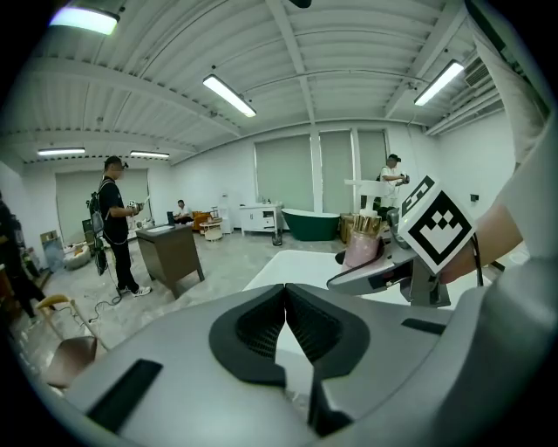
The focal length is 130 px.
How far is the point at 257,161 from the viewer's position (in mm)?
3322

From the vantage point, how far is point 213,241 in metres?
2.991

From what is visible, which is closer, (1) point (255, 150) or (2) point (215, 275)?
(2) point (215, 275)

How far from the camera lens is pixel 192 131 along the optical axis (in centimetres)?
257.1

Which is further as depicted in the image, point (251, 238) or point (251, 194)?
point (251, 194)

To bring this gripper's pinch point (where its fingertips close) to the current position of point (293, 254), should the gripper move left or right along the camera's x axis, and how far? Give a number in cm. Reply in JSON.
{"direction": "right", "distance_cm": 9.4}

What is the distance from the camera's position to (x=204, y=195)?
394.1 cm

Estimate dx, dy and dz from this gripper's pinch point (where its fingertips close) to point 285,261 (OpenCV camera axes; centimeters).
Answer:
(2.9, 23.8, 83.6)

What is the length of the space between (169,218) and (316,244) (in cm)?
248.6

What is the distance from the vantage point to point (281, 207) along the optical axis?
3.233m

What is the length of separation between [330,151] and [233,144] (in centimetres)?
265.9

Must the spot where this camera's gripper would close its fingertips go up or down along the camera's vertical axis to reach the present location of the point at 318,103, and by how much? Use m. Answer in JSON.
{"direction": "up", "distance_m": 2.403}

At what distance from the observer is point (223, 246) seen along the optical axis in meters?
2.669

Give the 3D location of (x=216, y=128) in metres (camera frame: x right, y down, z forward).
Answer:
(-1.608, -2.351, 2.720)

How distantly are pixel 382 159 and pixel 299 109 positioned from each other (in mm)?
2186

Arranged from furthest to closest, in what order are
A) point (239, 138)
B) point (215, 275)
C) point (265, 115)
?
point (239, 138) → point (265, 115) → point (215, 275)

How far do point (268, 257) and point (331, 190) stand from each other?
7.021 ft

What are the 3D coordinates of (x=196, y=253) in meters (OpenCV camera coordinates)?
(-1.054, 0.399, 1.469)

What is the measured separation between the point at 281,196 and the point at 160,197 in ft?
14.319

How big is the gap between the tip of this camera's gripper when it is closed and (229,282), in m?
1.713

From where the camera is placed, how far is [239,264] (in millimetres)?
1931

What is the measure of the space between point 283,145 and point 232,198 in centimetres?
203.8

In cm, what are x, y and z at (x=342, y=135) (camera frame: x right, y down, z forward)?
(146.3, -204.6, 262.8)

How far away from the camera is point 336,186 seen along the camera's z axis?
9.646ft

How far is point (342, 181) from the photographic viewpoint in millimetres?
2877

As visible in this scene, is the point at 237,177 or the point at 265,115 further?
the point at 237,177

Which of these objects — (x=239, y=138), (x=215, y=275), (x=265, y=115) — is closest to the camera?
(x=215, y=275)
